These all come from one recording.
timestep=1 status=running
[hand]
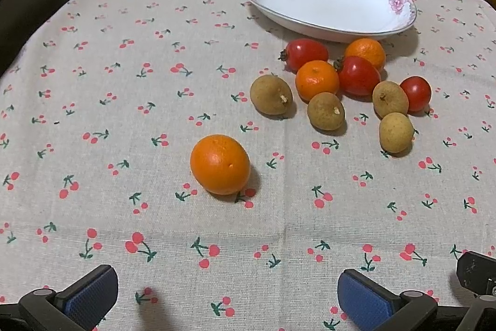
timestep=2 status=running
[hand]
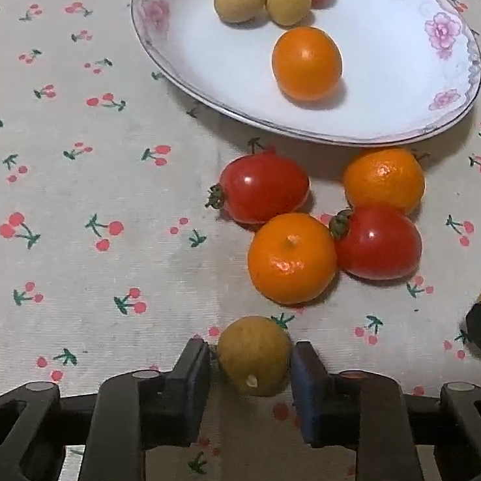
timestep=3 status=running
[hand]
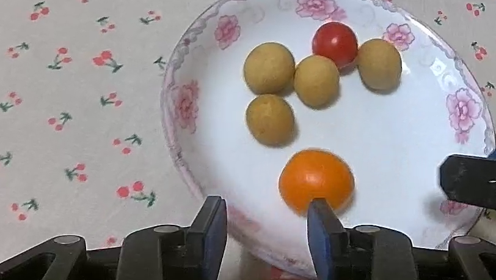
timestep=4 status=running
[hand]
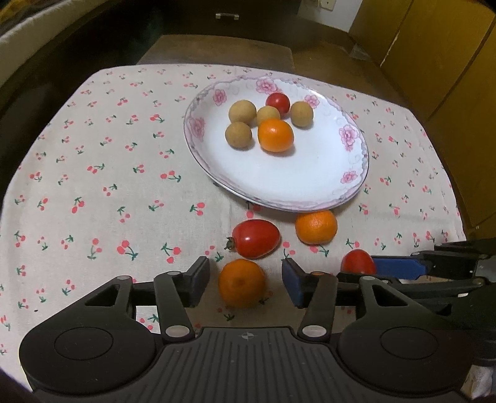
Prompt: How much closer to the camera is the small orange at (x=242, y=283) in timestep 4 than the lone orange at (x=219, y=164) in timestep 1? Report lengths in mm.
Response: 42

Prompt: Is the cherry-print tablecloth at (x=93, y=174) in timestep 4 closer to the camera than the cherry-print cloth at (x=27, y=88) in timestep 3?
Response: Yes.

